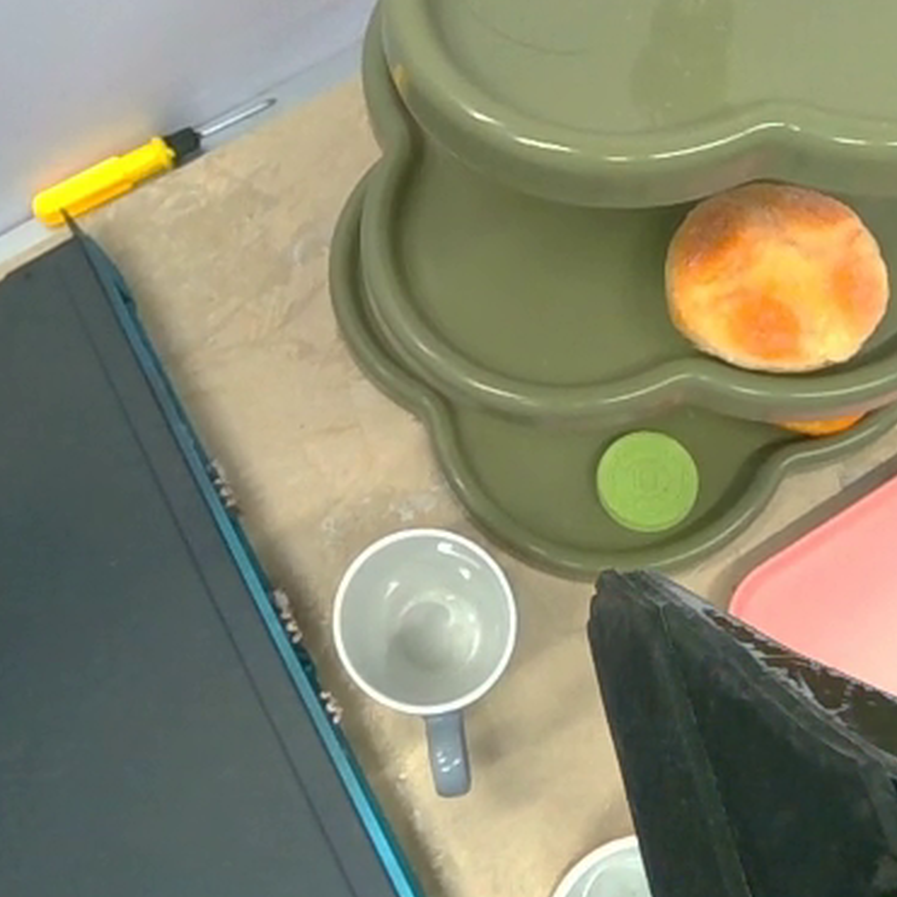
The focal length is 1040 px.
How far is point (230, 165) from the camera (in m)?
0.56
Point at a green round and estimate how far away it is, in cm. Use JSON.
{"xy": [646, 477], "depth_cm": 46.7}
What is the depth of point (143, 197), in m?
0.56
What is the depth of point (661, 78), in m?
0.26
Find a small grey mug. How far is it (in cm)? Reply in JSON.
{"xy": [424, 598], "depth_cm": 40.0}
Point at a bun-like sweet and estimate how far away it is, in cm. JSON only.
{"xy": [774, 267], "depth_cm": 32.2}
